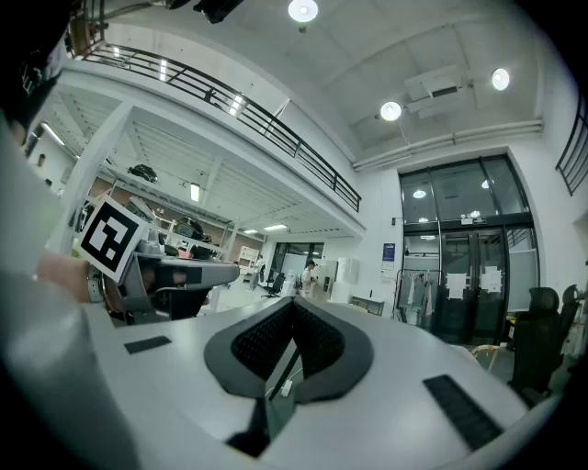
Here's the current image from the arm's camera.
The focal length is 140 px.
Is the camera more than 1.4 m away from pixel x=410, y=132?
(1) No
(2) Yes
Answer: (2)
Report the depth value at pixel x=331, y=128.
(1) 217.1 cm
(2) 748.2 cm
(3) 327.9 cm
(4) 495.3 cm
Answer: (3)
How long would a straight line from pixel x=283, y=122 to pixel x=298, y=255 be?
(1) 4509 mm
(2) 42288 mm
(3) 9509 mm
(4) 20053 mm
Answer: (1)
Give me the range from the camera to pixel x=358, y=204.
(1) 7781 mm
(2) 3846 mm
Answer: (2)
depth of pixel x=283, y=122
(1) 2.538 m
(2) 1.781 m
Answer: (1)
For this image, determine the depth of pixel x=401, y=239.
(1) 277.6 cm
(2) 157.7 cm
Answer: (1)
